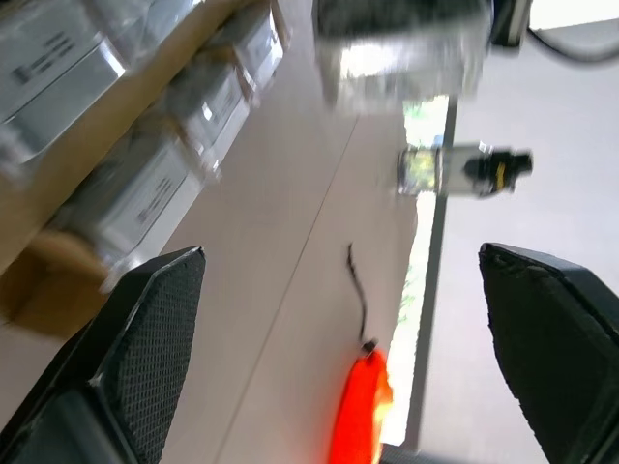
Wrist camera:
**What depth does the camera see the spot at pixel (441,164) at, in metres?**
approx. 0.579 m

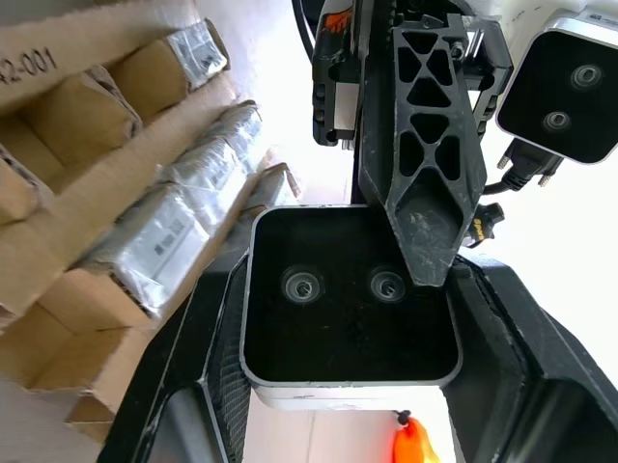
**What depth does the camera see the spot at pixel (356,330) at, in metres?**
approx. 0.077 m

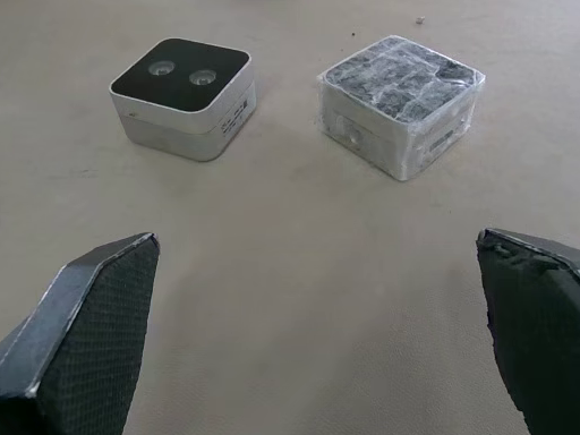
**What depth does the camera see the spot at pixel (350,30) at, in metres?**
approx. 0.213 m

